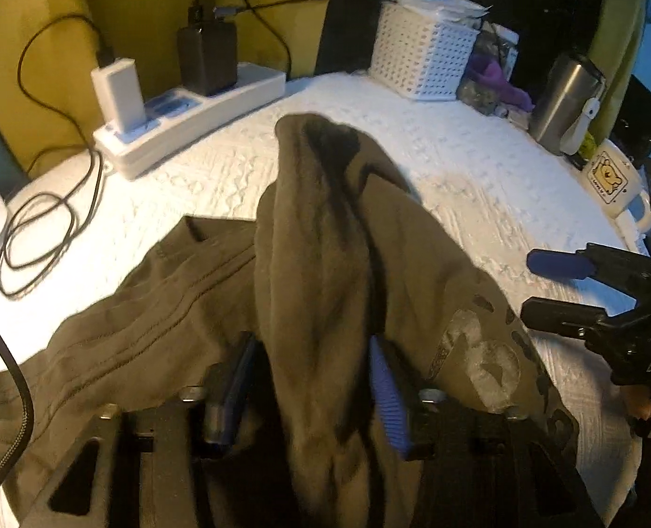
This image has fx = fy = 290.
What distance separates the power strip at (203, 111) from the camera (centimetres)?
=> 19.6cm
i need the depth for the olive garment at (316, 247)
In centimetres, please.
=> 11.6cm
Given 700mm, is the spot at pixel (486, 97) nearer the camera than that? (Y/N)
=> Y
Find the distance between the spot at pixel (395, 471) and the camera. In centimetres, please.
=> 9.1cm
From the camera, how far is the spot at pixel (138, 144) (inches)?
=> 6.4in
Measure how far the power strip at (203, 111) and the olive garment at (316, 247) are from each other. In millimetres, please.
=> 171mm
